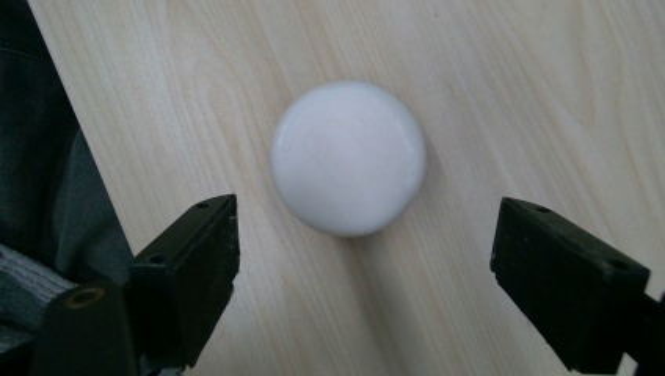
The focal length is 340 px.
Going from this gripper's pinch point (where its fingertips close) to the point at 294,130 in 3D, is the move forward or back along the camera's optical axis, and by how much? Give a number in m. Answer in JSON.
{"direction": "forward", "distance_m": 0.028}

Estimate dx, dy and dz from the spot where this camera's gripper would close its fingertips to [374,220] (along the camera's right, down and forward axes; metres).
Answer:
(0.008, 0.007, 0.026)

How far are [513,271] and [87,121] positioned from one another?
20.1 centimetres

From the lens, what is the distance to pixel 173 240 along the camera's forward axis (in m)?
0.07

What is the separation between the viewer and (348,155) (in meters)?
0.14

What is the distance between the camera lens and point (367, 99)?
141 mm

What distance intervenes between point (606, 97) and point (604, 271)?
15.2 cm

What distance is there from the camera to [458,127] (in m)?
0.17

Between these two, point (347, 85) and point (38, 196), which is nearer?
point (347, 85)

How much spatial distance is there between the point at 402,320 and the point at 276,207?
85mm

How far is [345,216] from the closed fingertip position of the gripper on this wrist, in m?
0.03

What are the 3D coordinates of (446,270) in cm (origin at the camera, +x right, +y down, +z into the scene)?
(5.8, 4.2, 17.2)

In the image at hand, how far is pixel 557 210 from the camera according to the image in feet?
0.56

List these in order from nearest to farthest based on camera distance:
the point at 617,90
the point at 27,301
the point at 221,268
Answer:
1. the point at 221,268
2. the point at 617,90
3. the point at 27,301

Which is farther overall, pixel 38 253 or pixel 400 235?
pixel 38 253

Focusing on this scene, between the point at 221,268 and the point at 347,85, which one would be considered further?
the point at 347,85

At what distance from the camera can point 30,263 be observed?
24.8 cm

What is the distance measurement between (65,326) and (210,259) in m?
0.03

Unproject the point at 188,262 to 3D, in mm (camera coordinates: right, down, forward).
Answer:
(-29, 15, 68)

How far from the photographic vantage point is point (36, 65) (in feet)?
0.90

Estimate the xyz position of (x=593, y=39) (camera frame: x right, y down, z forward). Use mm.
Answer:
(131, -74, 170)

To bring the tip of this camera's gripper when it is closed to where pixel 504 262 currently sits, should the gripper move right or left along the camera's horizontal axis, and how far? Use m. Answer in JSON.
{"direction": "right", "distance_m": 0.037}

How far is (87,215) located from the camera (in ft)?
0.85

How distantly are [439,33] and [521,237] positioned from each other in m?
0.13

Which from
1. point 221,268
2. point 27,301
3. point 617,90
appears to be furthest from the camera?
point 27,301

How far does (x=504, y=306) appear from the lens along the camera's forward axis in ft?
0.56

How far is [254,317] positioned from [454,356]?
103 millimetres
